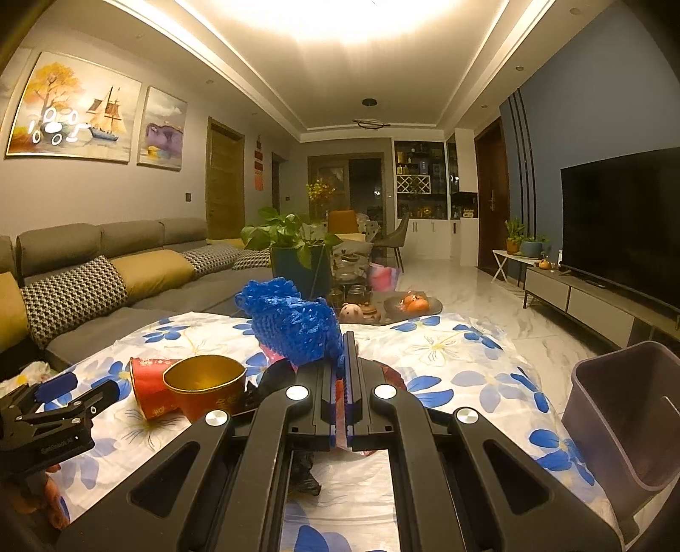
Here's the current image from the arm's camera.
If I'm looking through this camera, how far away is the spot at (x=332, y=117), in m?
3.986 metres
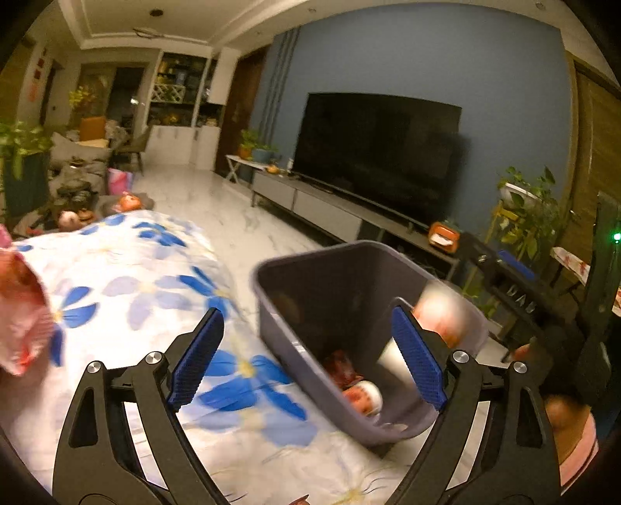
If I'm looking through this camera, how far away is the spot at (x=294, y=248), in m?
1.747 metres
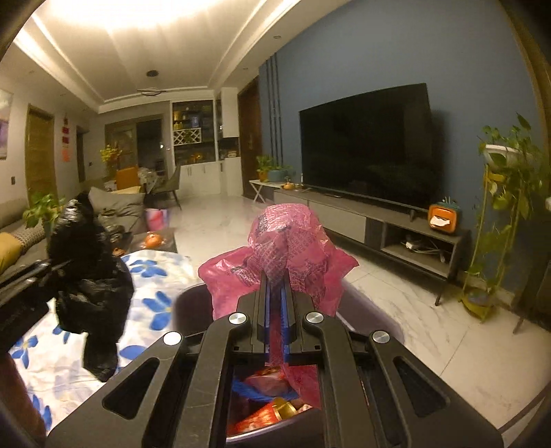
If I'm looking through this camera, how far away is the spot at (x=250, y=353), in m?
0.066 metres
